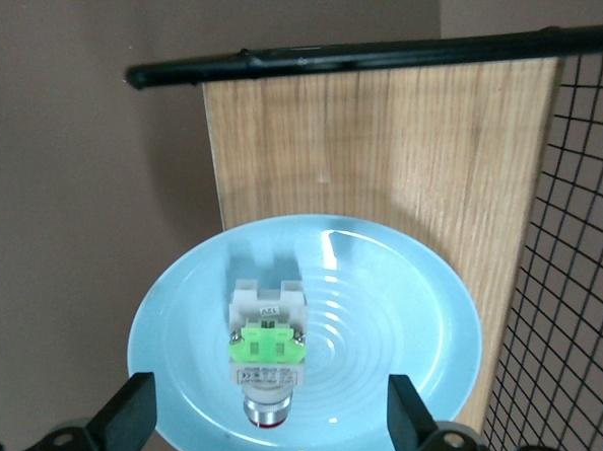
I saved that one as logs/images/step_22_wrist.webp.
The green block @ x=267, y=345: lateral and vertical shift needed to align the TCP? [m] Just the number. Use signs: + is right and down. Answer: (-0.003, -0.015)
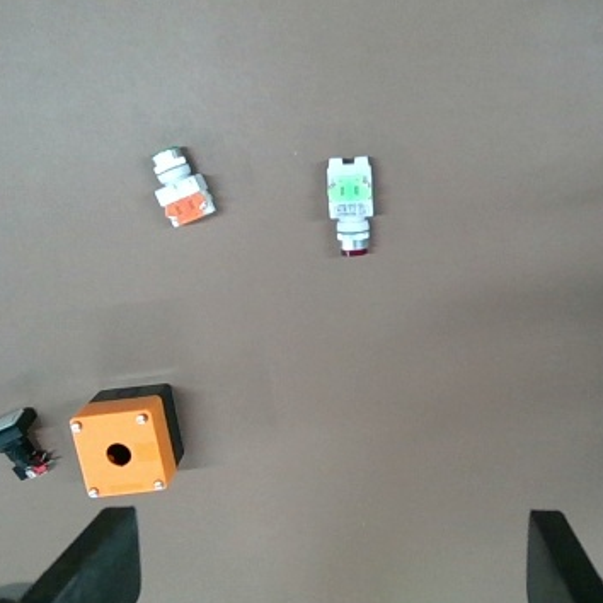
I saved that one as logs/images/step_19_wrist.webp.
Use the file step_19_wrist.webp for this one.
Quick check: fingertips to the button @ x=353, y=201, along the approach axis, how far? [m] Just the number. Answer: 0.401
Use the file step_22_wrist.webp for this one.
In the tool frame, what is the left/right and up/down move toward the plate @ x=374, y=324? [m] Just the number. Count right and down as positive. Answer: (0.053, -0.015)
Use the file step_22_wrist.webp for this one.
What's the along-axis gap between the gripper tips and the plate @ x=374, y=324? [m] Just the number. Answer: 0.054
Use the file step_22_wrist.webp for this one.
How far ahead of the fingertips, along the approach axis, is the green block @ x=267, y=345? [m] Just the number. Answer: 0.020
